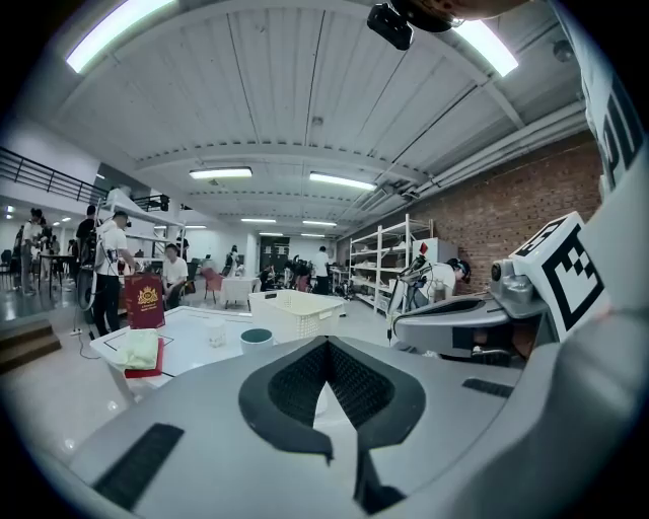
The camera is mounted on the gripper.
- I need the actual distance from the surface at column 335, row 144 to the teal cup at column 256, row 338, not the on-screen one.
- 2.65 m
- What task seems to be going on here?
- The robot gripper seems to be working with items on a white table, though the exact task isn't clear.
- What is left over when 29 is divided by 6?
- 5
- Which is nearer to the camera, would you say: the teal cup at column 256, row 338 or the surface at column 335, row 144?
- Closer: the teal cup at column 256, row 338
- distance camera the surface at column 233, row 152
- That's 1.88 m.
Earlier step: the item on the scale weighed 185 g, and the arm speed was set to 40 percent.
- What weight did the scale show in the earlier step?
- 185 g
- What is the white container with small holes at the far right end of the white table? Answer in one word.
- Basket
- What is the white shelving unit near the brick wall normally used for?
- It is used for storing things and keeping them off the floor.
